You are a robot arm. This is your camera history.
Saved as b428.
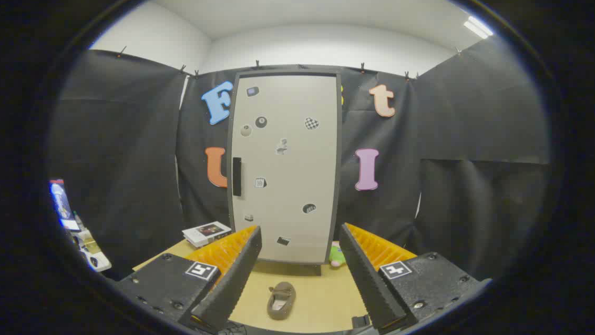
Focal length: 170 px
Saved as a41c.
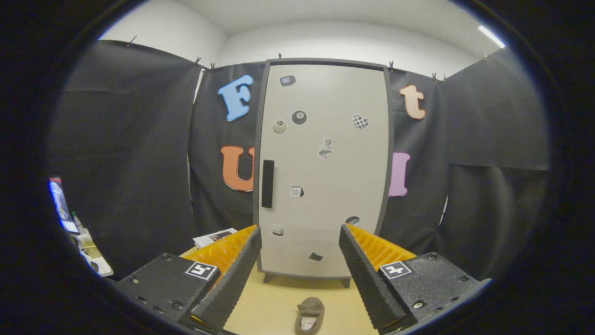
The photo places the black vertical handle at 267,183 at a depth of 18.9 in.
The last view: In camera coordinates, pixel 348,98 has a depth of 16.9 in.
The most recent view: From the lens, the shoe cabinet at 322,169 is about 18.1 in away.
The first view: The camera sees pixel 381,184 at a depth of 44.4 in.
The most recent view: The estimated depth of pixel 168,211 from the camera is 34.5 in.
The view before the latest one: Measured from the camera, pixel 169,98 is 36.3 in away.
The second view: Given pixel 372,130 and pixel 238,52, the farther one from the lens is pixel 238,52.
